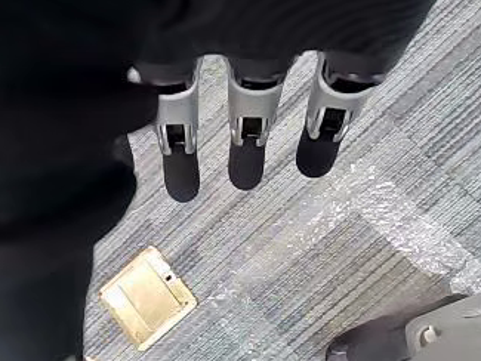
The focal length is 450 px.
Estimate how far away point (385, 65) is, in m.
0.117
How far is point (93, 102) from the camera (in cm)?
4.7
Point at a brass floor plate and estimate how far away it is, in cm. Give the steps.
Location: (148, 298)
Edge pixels: (122, 269), (170, 329)
Size in pixels = √((170 − 122)² + (329 − 269)²) = 77 px
True size ≈ 10.6 cm
Distance = focal length × true size / size in pixels = 450 × 10.6 / 77 = 61.9 cm
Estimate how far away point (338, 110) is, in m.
0.152
